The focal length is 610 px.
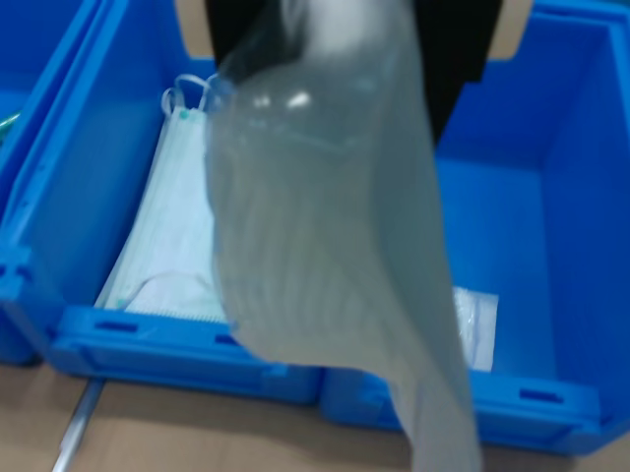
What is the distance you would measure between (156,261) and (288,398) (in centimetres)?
11.8

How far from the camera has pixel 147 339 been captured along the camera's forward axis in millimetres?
302

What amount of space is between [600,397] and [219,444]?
197mm

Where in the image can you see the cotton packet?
(325,237)

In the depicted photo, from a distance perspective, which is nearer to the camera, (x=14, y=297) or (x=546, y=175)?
(x=14, y=297)

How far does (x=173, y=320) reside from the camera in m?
0.31

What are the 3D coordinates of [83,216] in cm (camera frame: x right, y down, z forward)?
(-12.7, -1.0, 33.1)

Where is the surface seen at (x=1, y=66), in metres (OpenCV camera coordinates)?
(-0.244, -0.130, 0.473)

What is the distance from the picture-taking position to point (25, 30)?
44.5 centimetres

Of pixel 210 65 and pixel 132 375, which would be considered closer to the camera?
pixel 132 375

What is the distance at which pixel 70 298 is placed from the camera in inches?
12.86

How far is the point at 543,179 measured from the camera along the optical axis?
1.453ft

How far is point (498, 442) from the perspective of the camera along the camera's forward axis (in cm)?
32.3

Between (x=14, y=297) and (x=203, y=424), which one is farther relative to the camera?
(x=203, y=424)

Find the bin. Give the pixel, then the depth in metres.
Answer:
(551, 197), 0.421 metres

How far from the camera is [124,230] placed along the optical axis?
39.4 centimetres

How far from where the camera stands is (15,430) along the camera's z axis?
0.33m

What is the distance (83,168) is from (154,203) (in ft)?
0.25

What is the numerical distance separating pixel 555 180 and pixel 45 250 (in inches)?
12.69
